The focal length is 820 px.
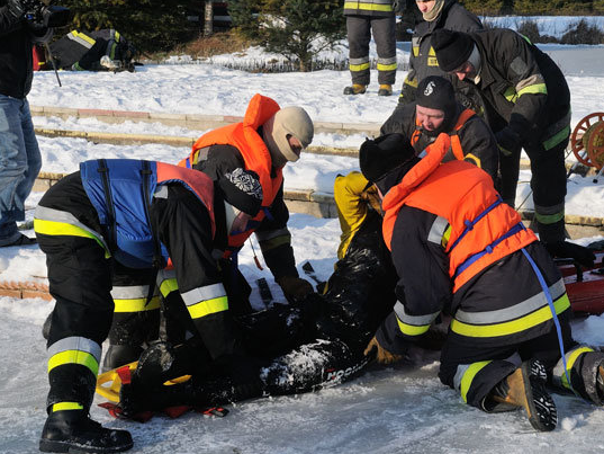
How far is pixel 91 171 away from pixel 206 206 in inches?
18.9

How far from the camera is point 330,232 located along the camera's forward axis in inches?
220

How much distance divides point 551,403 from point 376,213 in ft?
4.22

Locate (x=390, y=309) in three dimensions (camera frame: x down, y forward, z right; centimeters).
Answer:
(39, 382, 42)

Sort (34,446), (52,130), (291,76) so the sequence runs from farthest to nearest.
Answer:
1. (291,76)
2. (52,130)
3. (34,446)

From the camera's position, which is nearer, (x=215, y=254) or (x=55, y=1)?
(x=215, y=254)

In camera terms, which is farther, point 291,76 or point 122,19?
point 122,19

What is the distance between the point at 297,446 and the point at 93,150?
18.4 ft

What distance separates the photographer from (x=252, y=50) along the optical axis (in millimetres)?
17560

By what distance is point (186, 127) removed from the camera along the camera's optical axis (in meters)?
8.79

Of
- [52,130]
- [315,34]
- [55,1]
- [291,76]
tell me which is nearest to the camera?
[55,1]

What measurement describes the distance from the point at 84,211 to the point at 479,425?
175 cm

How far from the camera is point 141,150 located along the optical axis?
8051 millimetres

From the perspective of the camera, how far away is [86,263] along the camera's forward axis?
3.18 metres

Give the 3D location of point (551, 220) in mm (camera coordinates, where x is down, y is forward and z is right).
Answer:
(-43, 5126, 1583)

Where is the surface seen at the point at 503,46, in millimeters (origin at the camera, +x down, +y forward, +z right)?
(-1039, 4691, 1162)

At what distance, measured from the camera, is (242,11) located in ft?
48.9

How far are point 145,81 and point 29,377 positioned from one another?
25.9 feet

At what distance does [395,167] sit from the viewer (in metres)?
3.31

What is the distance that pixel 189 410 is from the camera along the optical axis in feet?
11.2

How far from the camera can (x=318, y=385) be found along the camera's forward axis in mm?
3562

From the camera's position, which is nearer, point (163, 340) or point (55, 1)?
point (163, 340)

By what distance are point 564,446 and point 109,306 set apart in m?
1.81
